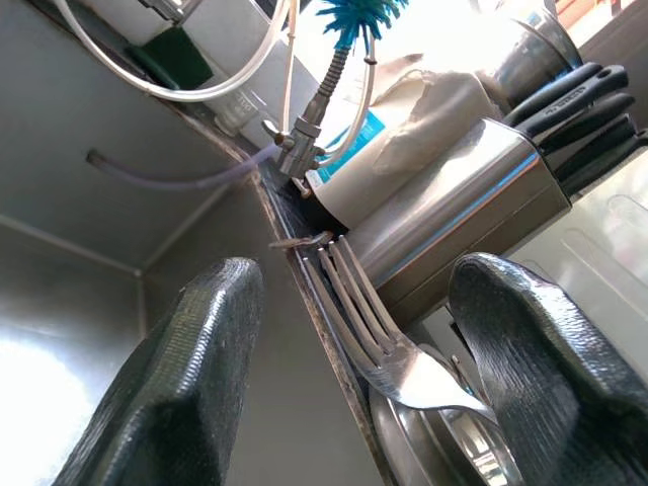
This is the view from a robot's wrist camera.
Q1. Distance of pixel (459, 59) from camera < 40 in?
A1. yes

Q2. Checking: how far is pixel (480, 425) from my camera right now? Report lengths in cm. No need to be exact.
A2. 35 cm

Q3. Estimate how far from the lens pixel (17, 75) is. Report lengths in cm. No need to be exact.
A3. 37 cm

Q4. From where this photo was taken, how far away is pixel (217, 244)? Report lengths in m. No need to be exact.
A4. 0.48 m

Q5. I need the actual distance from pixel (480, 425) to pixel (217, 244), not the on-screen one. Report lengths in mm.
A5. 335 mm

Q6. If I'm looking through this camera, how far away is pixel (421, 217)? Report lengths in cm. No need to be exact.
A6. 41 cm

